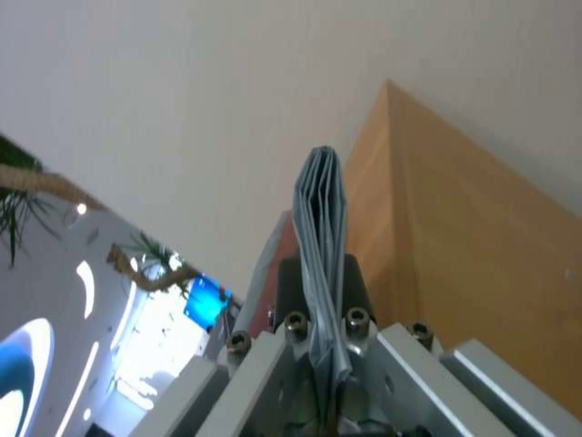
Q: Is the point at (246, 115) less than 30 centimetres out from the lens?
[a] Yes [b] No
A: b
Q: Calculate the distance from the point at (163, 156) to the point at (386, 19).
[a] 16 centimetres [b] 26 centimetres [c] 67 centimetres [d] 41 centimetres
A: d
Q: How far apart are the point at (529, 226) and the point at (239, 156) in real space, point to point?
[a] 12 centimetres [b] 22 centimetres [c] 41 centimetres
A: c
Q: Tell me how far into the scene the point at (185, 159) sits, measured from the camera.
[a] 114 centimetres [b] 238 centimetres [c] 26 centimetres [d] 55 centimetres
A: d
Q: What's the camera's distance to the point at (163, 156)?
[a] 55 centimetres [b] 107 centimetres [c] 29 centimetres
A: a
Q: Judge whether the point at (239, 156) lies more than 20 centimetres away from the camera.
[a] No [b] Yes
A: b
